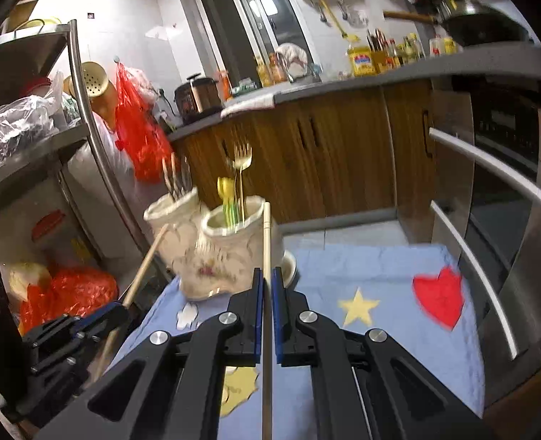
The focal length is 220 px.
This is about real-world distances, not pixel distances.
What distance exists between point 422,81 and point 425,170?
0.966 ft

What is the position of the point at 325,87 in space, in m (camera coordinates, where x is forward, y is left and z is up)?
(0.838, -0.252, 0.594)

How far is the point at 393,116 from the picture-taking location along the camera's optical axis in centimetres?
76.9

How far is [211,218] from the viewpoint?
0.892 ft

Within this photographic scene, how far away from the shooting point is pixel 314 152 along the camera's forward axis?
103.5 cm

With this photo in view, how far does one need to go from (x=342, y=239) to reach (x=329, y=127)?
0.593 metres

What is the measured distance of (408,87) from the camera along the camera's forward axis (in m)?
0.515

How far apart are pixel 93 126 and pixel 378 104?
110.2cm

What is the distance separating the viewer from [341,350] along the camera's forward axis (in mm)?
60

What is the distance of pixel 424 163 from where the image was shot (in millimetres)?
584

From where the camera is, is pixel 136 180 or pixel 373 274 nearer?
pixel 373 274

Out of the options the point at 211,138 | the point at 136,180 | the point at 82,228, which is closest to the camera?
the point at 82,228

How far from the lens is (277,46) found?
1309 mm

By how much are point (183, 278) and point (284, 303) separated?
23.5 cm

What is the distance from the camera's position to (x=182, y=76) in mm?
1286

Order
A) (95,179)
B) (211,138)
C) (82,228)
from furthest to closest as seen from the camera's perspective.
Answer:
1. (211,138)
2. (82,228)
3. (95,179)

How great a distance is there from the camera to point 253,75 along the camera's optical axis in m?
1.453

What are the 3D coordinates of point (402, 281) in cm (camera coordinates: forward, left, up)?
(22.9, -16.3, -7.6)

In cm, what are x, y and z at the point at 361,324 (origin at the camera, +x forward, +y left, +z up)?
(20.5, -9.8, -11.2)

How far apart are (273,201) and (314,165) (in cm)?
30.7

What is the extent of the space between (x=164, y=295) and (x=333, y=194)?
0.988 m

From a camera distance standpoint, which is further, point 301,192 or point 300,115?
point 301,192

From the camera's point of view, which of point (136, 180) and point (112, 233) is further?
point (136, 180)
